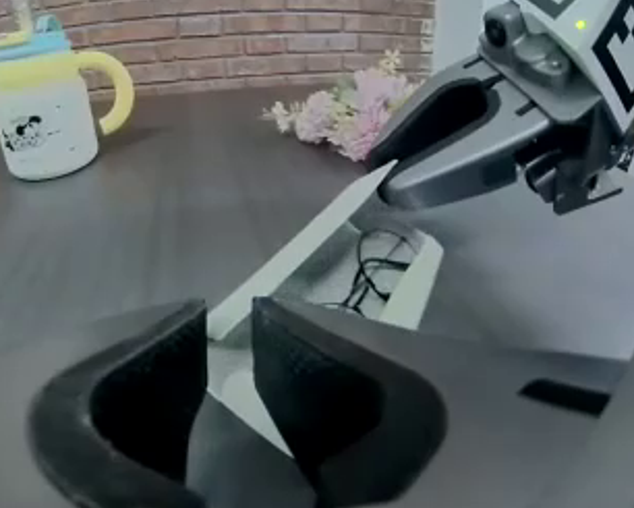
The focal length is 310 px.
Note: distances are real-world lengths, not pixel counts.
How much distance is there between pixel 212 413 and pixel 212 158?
27.9cm

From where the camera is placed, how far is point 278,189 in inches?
11.74

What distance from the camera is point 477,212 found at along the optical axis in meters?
0.29

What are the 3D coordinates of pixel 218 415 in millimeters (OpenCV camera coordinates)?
(-43, 81, 150)

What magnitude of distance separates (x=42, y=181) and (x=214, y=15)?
0.64 metres

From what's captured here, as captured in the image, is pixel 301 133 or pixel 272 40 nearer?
pixel 301 133

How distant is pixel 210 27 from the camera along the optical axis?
0.62 m

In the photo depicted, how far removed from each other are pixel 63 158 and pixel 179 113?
10.41 inches

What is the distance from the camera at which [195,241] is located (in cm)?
22.7

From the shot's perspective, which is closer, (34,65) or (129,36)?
(34,65)

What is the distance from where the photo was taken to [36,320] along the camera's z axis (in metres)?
0.15

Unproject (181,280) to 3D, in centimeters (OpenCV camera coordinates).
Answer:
(-8.6, 2.1, 19.6)

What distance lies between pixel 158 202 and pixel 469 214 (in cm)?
28.5

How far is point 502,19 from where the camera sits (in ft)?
0.48

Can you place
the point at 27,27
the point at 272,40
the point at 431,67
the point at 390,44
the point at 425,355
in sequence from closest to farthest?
the point at 425,355, the point at 27,27, the point at 272,40, the point at 390,44, the point at 431,67

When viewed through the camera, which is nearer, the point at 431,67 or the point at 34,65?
the point at 34,65

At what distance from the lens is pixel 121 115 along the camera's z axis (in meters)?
0.31

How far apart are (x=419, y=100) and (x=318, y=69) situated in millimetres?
742

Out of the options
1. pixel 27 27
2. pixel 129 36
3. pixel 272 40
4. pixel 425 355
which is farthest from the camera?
pixel 272 40

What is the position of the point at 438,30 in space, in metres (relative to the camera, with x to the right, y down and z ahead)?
(0.453, -0.697, 0.882)

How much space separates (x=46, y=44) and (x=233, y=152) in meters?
0.25

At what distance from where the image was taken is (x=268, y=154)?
36.0 cm

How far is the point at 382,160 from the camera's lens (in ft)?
0.72
